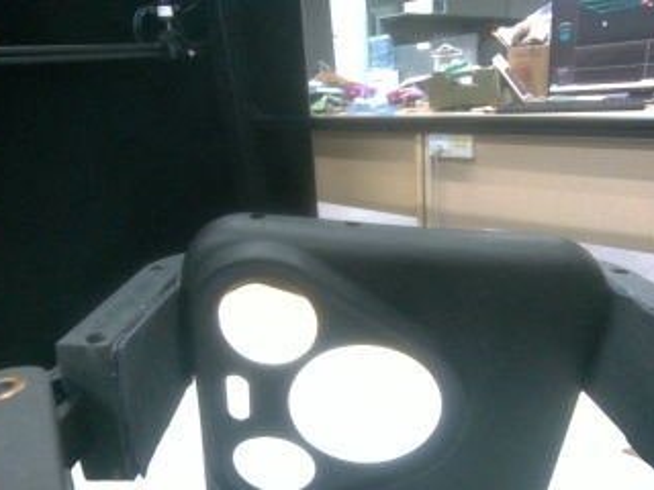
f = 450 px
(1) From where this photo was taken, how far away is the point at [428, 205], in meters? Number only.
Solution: 1.763
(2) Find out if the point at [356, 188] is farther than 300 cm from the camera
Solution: no
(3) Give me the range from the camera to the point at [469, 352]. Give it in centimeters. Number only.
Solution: 8.1
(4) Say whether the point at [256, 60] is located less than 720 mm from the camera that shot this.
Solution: no
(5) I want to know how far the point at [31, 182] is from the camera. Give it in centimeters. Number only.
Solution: 113.2
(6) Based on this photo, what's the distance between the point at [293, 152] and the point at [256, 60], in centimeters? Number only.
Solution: 31.0
